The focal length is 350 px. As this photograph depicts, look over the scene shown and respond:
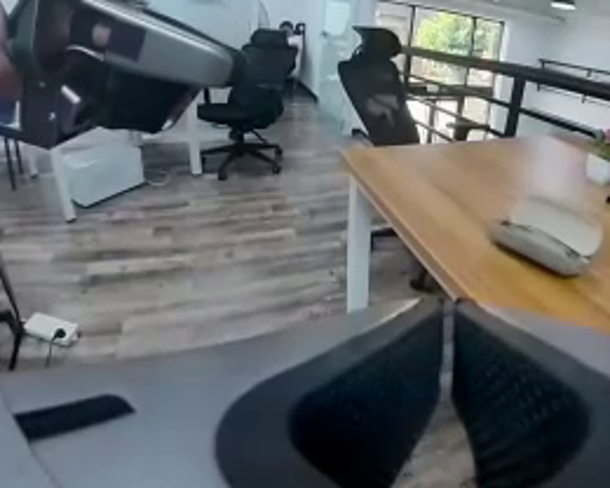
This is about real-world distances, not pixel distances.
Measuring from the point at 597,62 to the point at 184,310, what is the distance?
7.104 m

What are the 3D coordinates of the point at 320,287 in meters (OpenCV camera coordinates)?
(0.064, 0.191, 1.659)

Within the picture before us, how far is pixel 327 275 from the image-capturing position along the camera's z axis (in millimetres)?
1727

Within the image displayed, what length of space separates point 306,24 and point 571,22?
5.074 meters

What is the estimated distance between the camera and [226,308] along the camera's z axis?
1581 millimetres

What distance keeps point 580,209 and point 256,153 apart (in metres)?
2.463

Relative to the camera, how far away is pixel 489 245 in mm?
530

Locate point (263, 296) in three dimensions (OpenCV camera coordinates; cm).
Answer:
(-17.5, 22.3, 163.2)

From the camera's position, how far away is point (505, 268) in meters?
0.475

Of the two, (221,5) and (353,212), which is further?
(221,5)

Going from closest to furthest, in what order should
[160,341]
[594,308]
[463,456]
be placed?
[594,308], [463,456], [160,341]

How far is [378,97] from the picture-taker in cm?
155.5

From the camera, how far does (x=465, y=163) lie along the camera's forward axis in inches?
32.47

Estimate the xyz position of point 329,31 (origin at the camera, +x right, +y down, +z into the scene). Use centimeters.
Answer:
(14.2, -236.1, 362.7)

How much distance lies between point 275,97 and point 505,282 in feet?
8.345

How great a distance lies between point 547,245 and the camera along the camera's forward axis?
18.34 inches

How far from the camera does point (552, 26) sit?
15.394ft

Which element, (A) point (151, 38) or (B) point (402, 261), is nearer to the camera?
(A) point (151, 38)

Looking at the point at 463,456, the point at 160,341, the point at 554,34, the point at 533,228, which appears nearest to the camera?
the point at 533,228

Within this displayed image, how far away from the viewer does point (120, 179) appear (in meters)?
2.436

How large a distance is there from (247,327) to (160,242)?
79.6 cm

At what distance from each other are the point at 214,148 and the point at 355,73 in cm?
162.1

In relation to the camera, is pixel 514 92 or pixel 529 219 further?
pixel 514 92
